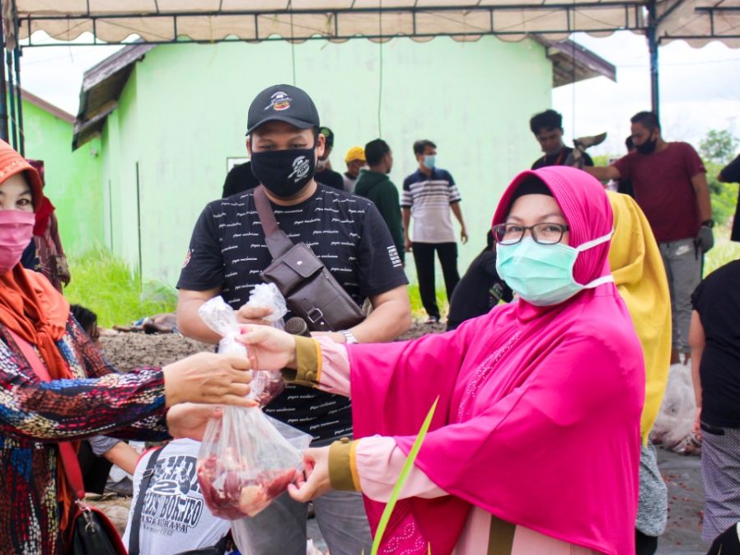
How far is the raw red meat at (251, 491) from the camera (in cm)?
219.7
